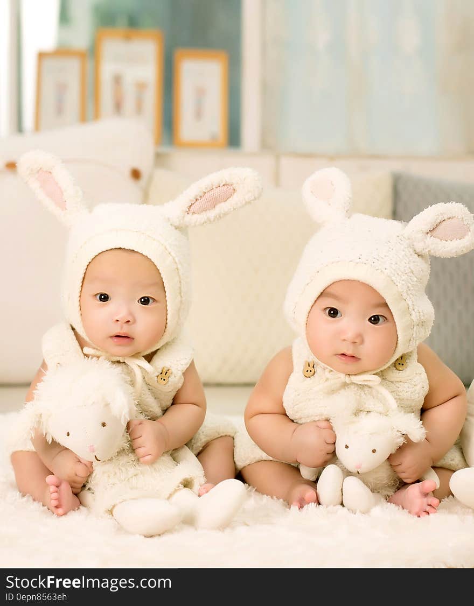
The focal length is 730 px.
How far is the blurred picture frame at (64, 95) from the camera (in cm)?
271.7
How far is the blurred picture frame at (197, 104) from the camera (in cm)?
275.8
